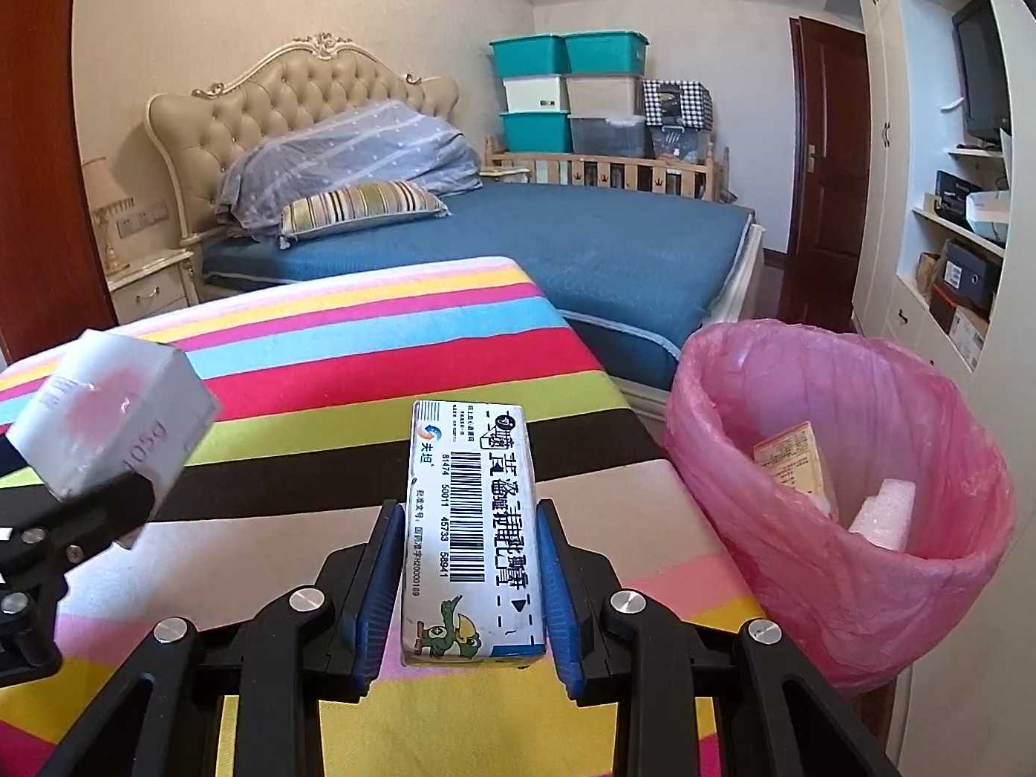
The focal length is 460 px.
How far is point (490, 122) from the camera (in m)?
3.096
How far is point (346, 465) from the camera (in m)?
0.219
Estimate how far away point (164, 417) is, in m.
0.122
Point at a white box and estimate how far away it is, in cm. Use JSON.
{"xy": [471, 567], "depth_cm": 9.9}
